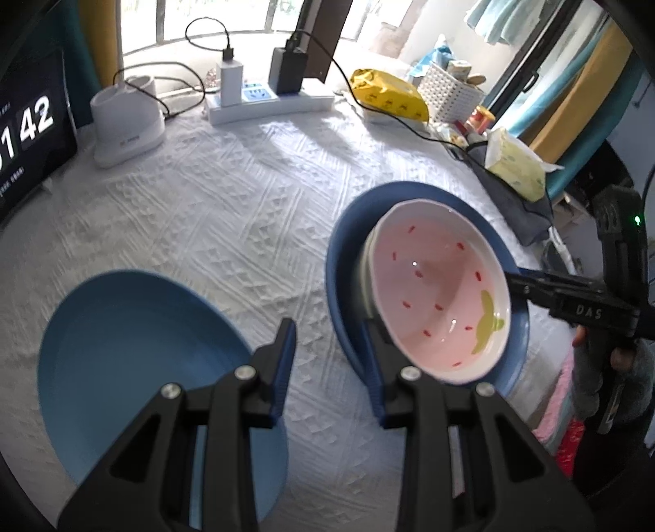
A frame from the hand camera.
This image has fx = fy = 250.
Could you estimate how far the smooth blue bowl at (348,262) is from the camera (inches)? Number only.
5.6

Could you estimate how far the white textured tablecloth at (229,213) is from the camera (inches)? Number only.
8.5

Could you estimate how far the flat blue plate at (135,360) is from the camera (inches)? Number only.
5.2

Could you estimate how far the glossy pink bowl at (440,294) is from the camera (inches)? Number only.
7.2

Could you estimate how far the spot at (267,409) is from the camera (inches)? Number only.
2.6

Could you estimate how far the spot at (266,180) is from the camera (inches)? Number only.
9.6

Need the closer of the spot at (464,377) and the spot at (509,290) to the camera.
spot at (464,377)

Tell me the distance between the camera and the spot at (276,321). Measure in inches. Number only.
7.3

